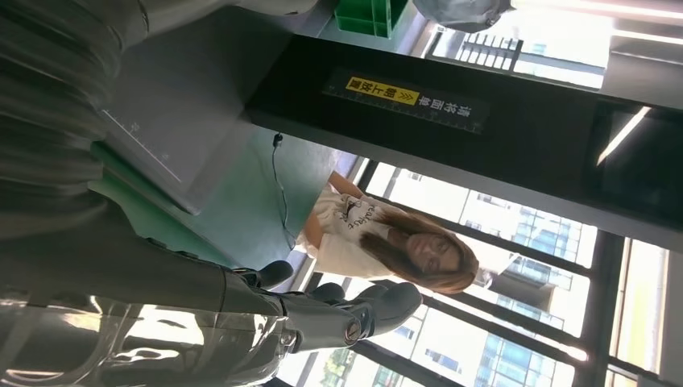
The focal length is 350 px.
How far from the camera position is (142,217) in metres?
0.406

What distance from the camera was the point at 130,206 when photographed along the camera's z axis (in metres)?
0.385
